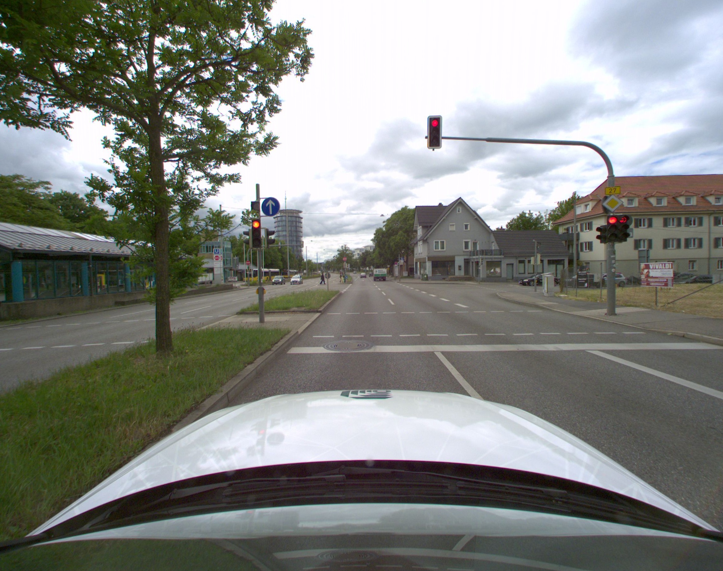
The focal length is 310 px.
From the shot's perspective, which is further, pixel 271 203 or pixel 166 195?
pixel 271 203

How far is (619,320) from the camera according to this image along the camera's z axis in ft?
30.2

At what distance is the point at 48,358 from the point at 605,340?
1159cm

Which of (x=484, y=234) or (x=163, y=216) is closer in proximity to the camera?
(x=163, y=216)

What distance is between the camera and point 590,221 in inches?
1718

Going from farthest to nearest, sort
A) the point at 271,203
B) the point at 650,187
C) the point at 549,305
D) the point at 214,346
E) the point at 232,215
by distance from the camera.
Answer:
the point at 650,187 → the point at 549,305 → the point at 271,203 → the point at 232,215 → the point at 214,346

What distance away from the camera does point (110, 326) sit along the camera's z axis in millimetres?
10296

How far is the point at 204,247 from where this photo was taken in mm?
5295

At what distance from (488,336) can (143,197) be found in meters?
7.11

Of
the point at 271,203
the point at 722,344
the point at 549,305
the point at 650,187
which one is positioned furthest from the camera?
the point at 650,187

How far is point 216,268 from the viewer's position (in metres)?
35.8

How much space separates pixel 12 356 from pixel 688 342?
1412 cm

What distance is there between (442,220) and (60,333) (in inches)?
1679

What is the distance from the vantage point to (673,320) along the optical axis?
8624 millimetres

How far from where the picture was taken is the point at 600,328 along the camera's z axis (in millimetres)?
8104

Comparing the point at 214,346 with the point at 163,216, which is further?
the point at 214,346

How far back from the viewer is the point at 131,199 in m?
4.11

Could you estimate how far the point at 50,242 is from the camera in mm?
16042

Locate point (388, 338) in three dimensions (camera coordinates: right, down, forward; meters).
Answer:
(0.63, 1.21, 7.17)

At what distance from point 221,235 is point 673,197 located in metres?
59.6

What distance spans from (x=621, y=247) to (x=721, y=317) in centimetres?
4131

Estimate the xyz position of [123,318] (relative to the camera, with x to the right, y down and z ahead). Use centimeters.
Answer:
(-962, 132, 1247)

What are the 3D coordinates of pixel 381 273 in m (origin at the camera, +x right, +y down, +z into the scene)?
(3.36, -2.00, 52.66)
